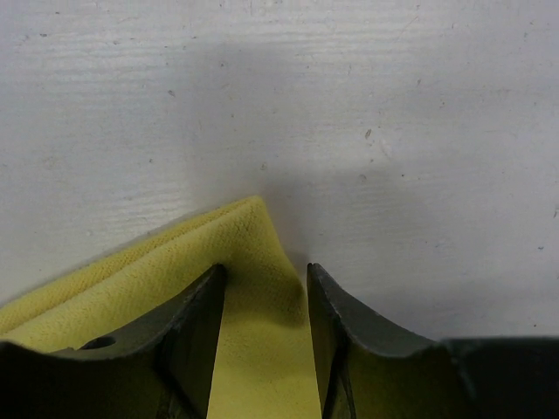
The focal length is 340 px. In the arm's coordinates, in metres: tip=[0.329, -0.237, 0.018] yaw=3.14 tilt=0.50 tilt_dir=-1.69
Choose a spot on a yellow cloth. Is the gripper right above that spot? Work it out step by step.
Yellow cloth: pixel (265, 379)
Spot straight below the gripper: (266, 266)
Offset right in the picture ≈ -0.001 m
Offset up in the picture ≈ -0.066 m
Picture right, in the arm's axes = (cos(yaw), sin(yaw)) = (cos(3.14), sin(3.14)) = (-1.000, 0.002)
Picture up, in the arm's axes = (-sin(yaw), cos(yaw)) = (-0.002, -1.000)
Move = offset right × picture right + offset up × picture up = -0.001 × (-1.000, 0.002) + (-0.066) × (-0.002, -1.000) = (0.001, 0.066) m
Goal = tip + move = (0.329, -0.237) + (0.001, 0.066) = (0.330, -0.171) m
Distance to move = √(0.001² + 0.066²) = 0.066 m
Lined up (within 0.02 m)? 0.066 ≥ 0.02, so no
